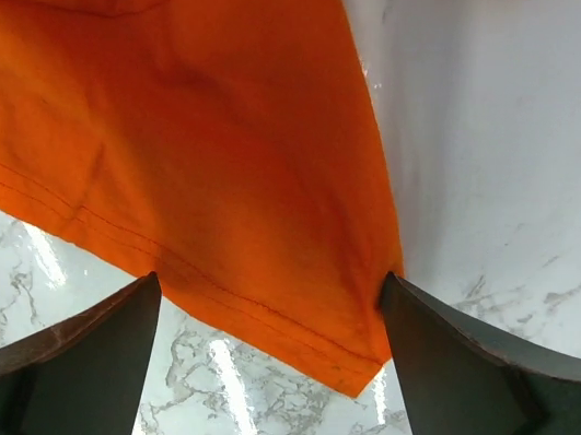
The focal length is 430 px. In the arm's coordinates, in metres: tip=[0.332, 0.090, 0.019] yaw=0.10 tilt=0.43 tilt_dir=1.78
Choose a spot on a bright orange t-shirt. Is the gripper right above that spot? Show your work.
Bright orange t-shirt: at (173, 112)
Spot straight below the gripper: (269, 285)
Error right in the image: about -0.028 m
Error up in the image: about 0.060 m
Image right, in the arm's axes = (cos(yaw), sin(yaw)) = (cos(0.10), sin(0.10)) = (0.995, 0.100)
Image up, in the arm's axes = (-sin(yaw), cos(yaw)) = (-0.100, 0.995)
Move = error right * image right + error up * image up = -0.028 * (0.995, 0.100) + 0.060 * (-0.100, 0.995) = (-0.034, 0.057) m
Target = tip + move = (0.332, 0.090) + (-0.034, 0.057) = (0.298, 0.147) m
Distance to move = sqrt((-0.034)^2 + 0.057^2) = 0.066 m
Lined up (within 0.02 m)? 0.066 >= 0.02, so no
